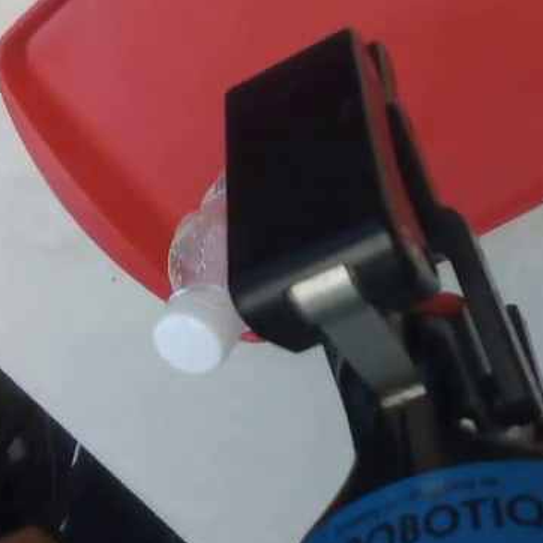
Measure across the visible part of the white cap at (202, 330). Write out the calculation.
Real span ~ 3.0 cm
Edge pixels: (167, 307), (231, 349)
Span in pixels = sqrt((231 - 167)**2 + (349 - 307)**2) = 77 px
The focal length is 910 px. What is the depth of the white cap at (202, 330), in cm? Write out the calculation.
Depth = focal length * real span / span in pixels = 910 * 3.0 / 77 = 35.5 cm
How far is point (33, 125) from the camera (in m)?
0.575
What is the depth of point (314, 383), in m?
0.677
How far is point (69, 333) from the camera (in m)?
0.711
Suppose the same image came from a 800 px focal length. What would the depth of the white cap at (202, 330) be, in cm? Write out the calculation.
Depth = focal length * real span / span in pixels = 800 * 3.0 / 77 = 31.2 cm
